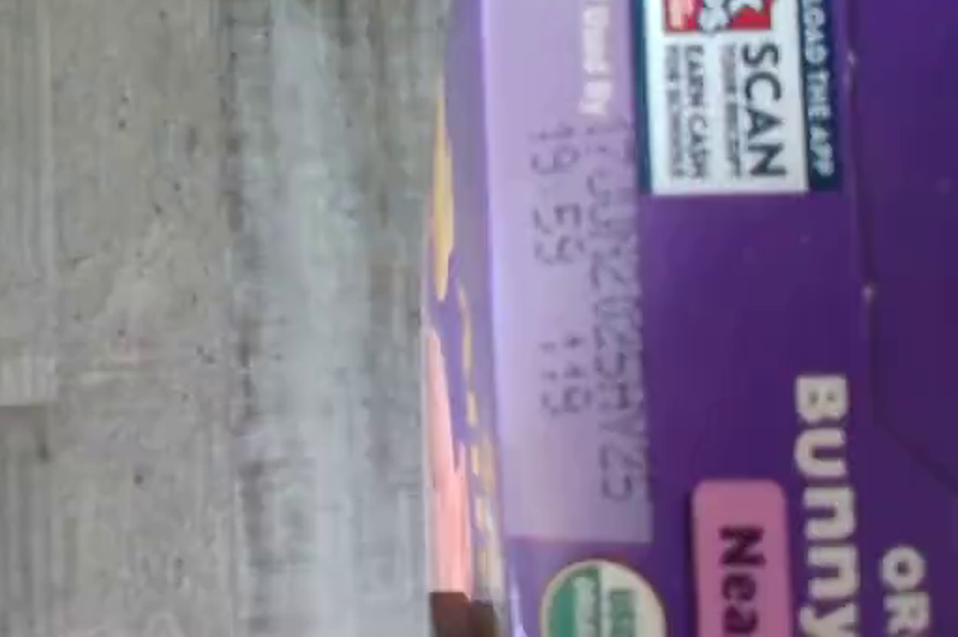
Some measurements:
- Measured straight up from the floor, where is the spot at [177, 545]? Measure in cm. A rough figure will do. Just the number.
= 0
